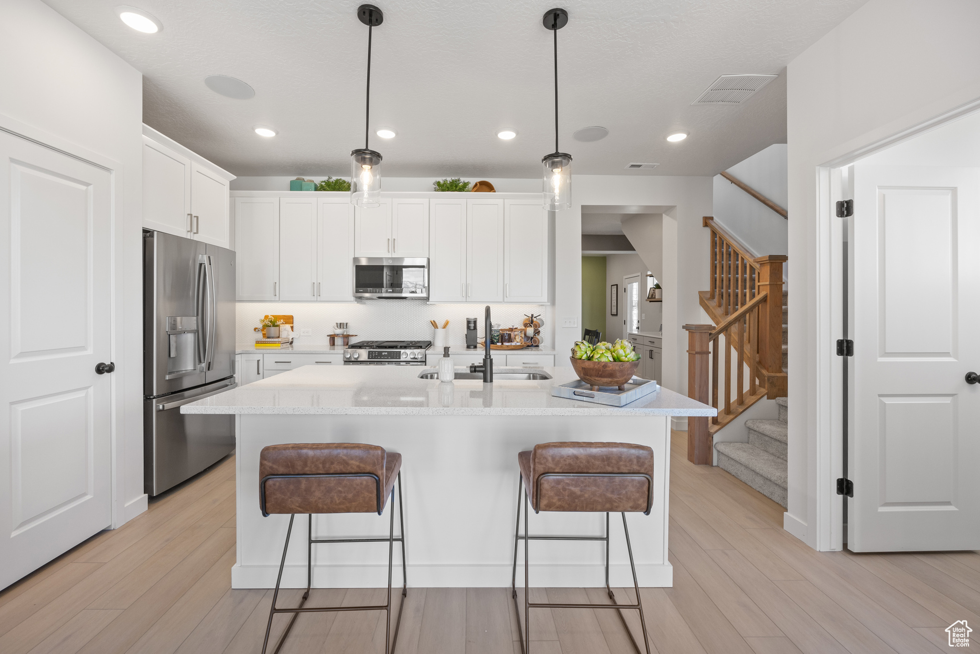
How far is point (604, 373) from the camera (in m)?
1.875
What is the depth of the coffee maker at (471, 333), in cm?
468.8
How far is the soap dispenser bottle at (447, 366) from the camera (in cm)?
227.7
